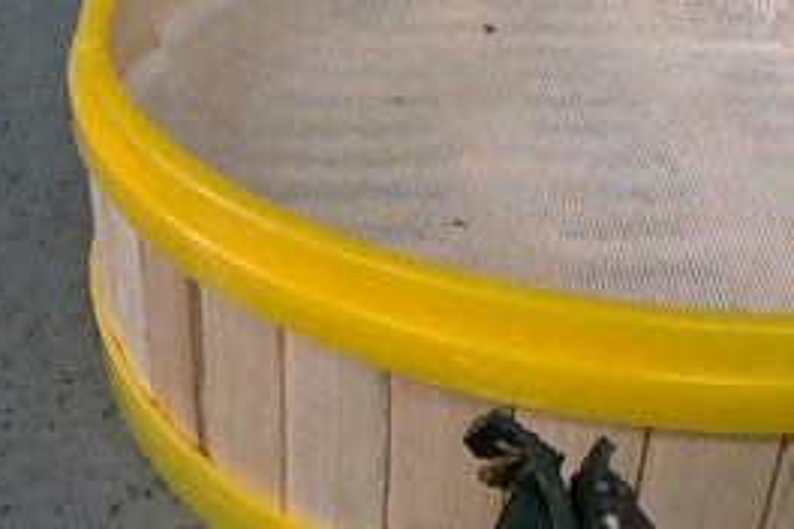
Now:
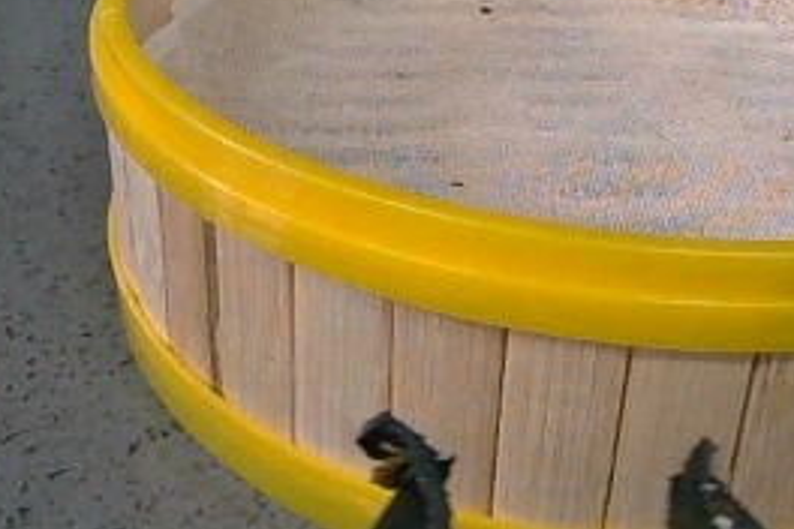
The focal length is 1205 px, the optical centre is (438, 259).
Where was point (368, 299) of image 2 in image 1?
[363, 368]
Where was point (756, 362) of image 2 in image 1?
[785, 443]
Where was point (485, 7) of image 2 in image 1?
[489, 26]
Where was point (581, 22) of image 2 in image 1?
[589, 41]
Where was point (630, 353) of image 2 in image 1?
[647, 432]
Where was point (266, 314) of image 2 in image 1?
[254, 378]
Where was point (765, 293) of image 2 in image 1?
out of view
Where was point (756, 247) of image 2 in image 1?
[787, 321]
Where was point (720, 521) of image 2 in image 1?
on the gripper
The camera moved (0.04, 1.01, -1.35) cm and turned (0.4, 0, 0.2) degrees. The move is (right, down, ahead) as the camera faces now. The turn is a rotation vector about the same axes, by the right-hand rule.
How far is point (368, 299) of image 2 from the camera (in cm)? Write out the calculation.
Match in image 1: (363, 368)
Lens distortion: small
Corrected for the turn = (363, 368) rotated by (-0.4, 0, -0.2) degrees = (363, 377)
Disparity in y = 377 - 299 = 78 px
Pixels from centre = 377 - 259 = 118 px
Depth = (focal length × move down - pixels from centre × move ahead) / disparity = (1205 × 1.01 - 118 × (-1.35)) / 78 = (1217.05 - (-159.3)) / 78 = 1376.35 / 78 = 17.6 cm
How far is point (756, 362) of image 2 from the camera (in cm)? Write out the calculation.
Match in image 1: (785, 443)
Lens distortion: small
Corrected for the turn = (785, 443) rotated by (-0.4, 0, -0.2) degrees = (786, 450)
Disparity in y = 450 - 362 = 88 px
Pixels from centre = 450 - 259 = 191 px
Depth = (focal length × move down - pixels from centre × move ahead) / disparity = (1205 × 1.01 - 191 × (-1.35)) / 88 = (1217.05 - (-257.85)) / 88 = 1474.9 / 88 = 16.8 cm
